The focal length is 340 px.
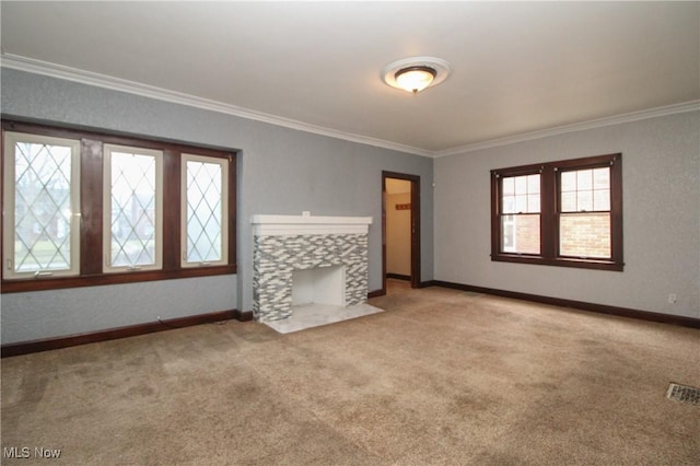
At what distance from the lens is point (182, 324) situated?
3998 millimetres

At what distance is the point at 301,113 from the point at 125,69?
6.21 ft

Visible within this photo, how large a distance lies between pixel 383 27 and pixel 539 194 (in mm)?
4033

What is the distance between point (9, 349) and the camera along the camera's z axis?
308 centimetres

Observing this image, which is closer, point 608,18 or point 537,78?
point 608,18

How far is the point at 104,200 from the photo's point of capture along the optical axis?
3.56 meters

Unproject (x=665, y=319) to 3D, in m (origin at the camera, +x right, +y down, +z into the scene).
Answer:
(3.88, 1.07, 4.16)

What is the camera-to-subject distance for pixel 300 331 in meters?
3.90

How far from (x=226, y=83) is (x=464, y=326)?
3.80 m

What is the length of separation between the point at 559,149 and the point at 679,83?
1643mm

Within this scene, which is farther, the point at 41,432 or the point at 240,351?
the point at 240,351

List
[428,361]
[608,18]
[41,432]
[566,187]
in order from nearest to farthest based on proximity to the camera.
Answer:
[41,432] < [608,18] < [428,361] < [566,187]

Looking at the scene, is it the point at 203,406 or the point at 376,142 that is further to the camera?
the point at 376,142

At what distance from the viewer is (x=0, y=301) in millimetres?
3082

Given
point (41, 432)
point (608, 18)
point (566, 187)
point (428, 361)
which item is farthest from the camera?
point (566, 187)

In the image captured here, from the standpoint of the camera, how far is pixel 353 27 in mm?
2482

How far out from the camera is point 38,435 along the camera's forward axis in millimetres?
1964

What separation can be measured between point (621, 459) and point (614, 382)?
42.4 inches

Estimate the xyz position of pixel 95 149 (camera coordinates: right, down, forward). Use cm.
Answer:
(-264, -87, 352)

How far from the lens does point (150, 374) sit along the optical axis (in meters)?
2.77

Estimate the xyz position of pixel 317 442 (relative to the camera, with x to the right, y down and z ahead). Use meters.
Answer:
(-0.18, 1.19, 1.92)

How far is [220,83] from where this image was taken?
3.46 m

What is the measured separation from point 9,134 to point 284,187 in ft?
9.01
